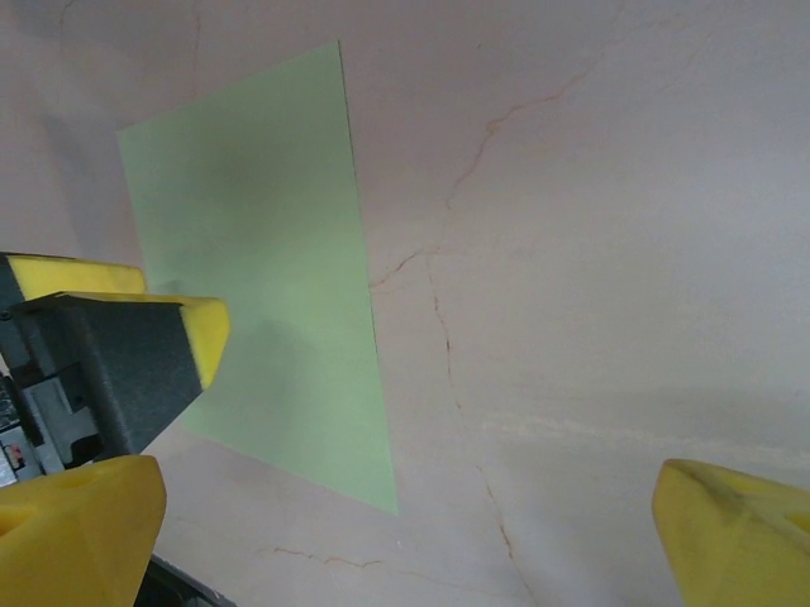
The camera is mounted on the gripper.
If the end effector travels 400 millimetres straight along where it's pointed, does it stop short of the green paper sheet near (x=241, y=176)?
no
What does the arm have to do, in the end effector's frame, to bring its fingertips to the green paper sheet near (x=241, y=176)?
left: 79 millimetres; up: 21 millimetres; forward: 166 millimetres
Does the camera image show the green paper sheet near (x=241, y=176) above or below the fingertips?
above
